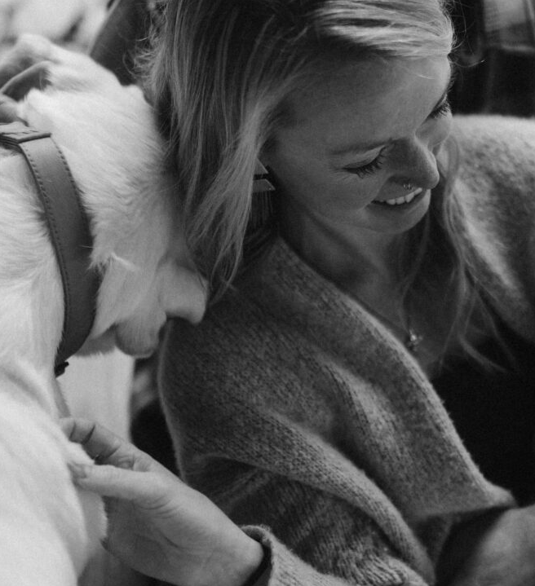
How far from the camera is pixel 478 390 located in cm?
90

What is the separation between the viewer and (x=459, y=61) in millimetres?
1044

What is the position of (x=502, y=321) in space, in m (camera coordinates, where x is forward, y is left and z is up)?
(0.88, -0.22, -0.03)

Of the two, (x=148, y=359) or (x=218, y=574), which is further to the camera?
(x=148, y=359)

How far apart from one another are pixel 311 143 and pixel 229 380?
227mm

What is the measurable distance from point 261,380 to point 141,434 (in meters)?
0.33

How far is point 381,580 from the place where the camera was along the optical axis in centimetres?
79

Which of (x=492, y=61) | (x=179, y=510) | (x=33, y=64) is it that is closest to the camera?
(x=179, y=510)

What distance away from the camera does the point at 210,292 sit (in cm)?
78

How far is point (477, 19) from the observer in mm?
1125

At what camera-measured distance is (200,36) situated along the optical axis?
2.14 feet

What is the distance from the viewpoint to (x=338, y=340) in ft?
2.64

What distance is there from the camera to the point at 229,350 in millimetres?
793

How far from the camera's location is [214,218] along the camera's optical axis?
705 millimetres

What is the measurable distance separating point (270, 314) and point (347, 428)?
4.9 inches

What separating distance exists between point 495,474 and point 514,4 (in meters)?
0.59

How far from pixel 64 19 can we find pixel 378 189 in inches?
41.5

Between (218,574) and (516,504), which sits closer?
(218,574)

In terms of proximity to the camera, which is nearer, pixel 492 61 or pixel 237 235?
pixel 237 235

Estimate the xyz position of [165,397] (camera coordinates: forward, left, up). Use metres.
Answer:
(0.82, 0.09, -0.09)

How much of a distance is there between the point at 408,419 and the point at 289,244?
0.61ft

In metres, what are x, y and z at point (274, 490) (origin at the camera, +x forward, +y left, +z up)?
(0.80, -0.01, -0.17)

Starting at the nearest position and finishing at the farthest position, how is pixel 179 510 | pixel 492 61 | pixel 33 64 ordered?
pixel 179 510 → pixel 33 64 → pixel 492 61
